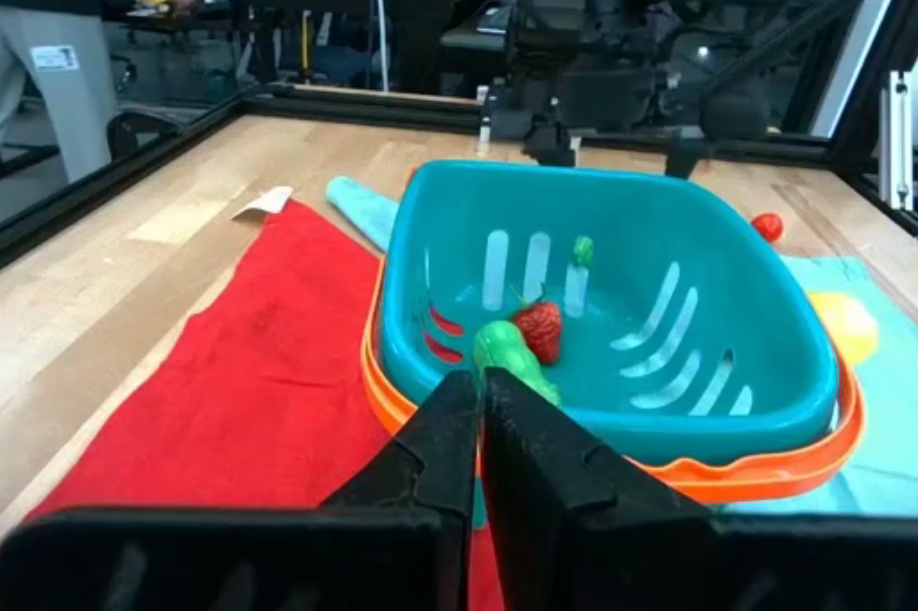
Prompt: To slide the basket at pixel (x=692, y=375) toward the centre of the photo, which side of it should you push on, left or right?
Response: right

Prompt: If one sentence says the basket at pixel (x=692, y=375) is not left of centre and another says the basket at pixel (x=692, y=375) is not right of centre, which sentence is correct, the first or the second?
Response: the first

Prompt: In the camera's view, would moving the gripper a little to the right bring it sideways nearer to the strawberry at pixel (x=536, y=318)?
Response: yes

